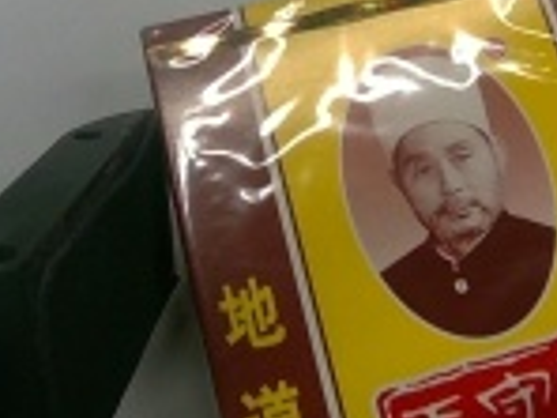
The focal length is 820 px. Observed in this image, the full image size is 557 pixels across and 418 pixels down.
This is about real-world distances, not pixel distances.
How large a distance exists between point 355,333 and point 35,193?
34mm

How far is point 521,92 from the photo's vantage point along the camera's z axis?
0.297 feet

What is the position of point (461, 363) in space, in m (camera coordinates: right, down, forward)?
(0.019, 0.016, 0.084)

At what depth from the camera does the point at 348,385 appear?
85 millimetres

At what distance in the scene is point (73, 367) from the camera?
2.84 inches

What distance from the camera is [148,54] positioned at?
9.5cm

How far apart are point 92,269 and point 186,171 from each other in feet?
0.07

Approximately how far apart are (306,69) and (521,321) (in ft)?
0.12

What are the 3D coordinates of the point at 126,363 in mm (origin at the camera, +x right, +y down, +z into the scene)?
(-14, 15, 83)

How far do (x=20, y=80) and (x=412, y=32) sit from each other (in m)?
0.06

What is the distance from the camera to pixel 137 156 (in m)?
0.09

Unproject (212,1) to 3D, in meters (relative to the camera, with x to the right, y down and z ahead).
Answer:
(-0.010, -0.031, 0.122)

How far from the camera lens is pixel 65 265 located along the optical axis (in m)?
0.07

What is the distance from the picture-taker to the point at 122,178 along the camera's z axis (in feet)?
0.27

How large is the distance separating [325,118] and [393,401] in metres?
0.03

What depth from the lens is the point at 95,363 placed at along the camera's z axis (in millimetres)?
77

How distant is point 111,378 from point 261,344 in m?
0.01

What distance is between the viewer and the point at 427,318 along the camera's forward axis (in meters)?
0.09
